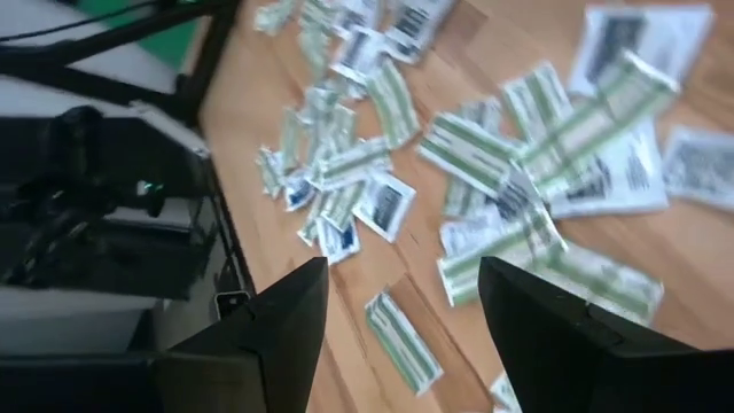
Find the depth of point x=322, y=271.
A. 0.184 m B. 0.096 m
B
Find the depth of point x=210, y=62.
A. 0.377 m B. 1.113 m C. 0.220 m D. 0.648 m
D
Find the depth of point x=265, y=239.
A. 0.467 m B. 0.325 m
A
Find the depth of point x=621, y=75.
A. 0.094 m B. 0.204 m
B
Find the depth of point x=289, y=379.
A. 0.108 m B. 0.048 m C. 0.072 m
C
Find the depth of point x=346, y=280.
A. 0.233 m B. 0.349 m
B
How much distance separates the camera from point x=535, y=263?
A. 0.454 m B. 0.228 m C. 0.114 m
B
